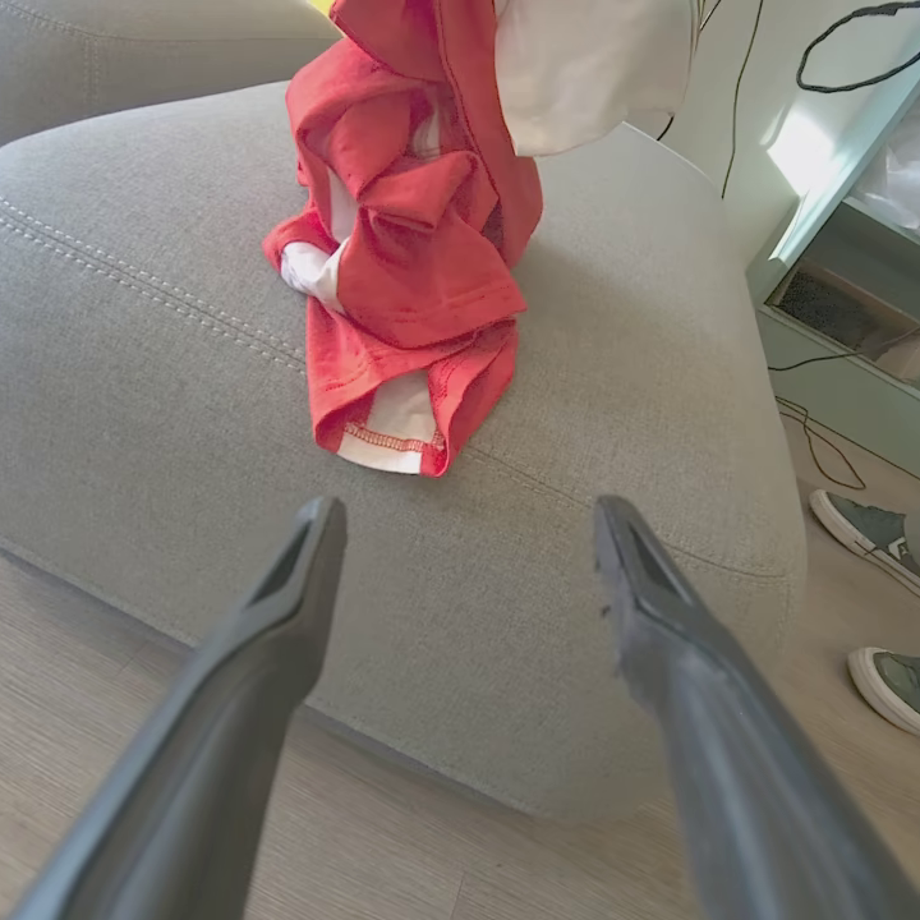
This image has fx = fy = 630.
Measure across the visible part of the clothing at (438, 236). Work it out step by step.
Real span ≈ 12.0 cm
Edges: (299, 215), (523, 249)
Span in pixels = √((523 - 299)² + (249 - 215)²) = 227 px
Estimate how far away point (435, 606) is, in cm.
32.4
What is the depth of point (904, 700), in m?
0.765
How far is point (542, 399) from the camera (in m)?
0.327
